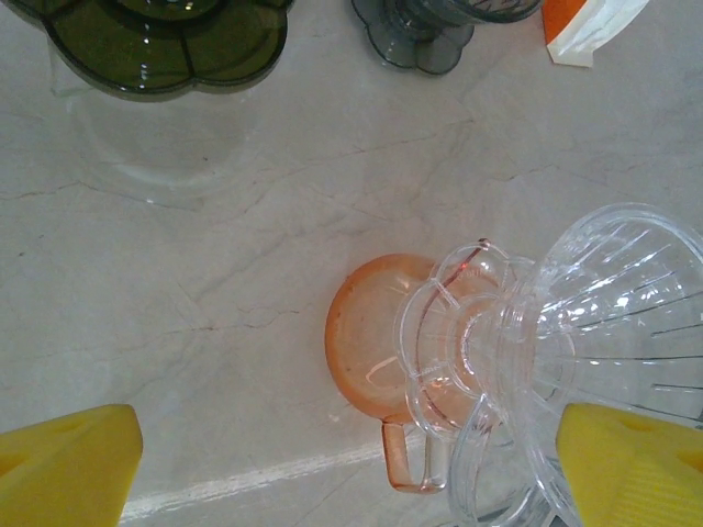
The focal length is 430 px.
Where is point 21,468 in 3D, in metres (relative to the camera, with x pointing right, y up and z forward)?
(-0.049, -0.031, 0.064)

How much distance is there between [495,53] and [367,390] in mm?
275

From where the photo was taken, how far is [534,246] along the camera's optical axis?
1.100ft

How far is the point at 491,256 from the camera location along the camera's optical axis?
12.43 inches

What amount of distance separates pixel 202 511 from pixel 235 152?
203mm

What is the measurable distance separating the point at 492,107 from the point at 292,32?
0.524 ft

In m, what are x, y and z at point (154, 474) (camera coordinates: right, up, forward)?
(-0.101, -0.111, 0.226)

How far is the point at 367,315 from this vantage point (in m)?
0.28

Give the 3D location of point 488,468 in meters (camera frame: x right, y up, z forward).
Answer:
(0.101, -0.144, 0.303)

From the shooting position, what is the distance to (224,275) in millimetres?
248

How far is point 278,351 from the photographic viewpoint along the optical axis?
0.26 metres

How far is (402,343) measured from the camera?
28.6 cm

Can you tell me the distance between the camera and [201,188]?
247 mm

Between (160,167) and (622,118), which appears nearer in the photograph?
(160,167)

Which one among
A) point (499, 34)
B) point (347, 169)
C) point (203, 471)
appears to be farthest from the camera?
point (499, 34)

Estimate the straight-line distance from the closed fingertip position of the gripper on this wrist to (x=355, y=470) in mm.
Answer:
197

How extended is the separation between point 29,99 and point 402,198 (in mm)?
219

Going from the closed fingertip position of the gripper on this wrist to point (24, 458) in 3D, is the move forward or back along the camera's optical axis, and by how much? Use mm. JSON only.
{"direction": "back", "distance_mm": 25}

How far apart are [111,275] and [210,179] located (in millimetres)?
75

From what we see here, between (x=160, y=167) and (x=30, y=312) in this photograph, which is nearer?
(x=30, y=312)

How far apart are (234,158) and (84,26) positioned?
12.9cm

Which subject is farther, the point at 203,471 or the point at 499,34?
the point at 499,34

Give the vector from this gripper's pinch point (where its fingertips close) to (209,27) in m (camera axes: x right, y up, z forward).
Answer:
(-0.046, 0.114, 0.049)

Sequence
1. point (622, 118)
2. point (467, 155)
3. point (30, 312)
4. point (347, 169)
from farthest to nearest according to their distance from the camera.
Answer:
point (622, 118), point (467, 155), point (347, 169), point (30, 312)

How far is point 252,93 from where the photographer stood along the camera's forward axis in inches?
10.32

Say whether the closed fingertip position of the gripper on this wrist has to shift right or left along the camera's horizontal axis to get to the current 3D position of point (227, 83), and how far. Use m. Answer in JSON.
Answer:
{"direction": "left", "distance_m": 0.040}

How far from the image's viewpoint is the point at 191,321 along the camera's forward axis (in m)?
0.24
